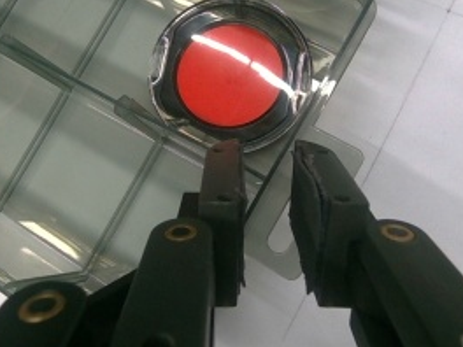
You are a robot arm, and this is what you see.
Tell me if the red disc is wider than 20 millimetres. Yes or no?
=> yes
